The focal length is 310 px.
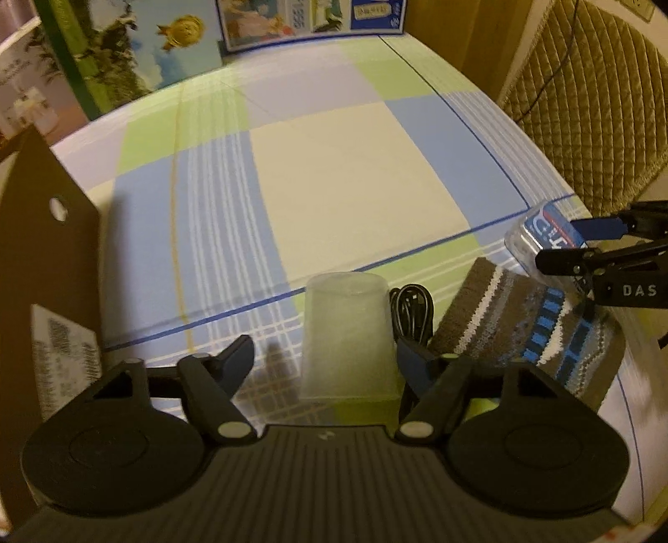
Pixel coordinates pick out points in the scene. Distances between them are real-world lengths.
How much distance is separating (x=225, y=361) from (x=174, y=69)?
0.384 meters

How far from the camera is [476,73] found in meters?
0.647

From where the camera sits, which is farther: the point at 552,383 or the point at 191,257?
the point at 191,257

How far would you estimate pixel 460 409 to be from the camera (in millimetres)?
70

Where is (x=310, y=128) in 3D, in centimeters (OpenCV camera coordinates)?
(-1.5, -13.0, 27.7)

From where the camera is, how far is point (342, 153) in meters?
0.260

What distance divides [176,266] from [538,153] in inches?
14.81

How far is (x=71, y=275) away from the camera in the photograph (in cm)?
16.0

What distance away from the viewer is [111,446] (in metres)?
0.045

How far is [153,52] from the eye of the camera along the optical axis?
0.899 feet

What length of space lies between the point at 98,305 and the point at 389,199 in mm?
243

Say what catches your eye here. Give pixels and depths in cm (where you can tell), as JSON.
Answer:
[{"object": "floss box", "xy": [542, 234], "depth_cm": 18.6}, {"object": "striped brown sock", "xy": [522, 330], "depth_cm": 15.9}, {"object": "black cable", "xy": [411, 309]}, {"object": "quilted chair cushion", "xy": [593, 105]}, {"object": "translucent plastic cup", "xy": [346, 334], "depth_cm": 18.3}]

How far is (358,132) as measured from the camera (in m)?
0.274

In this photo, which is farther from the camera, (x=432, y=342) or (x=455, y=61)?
(x=455, y=61)

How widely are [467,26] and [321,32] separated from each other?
414 mm

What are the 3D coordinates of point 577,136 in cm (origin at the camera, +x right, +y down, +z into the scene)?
(57.6, -29.3, 49.6)

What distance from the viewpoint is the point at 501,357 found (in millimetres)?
157
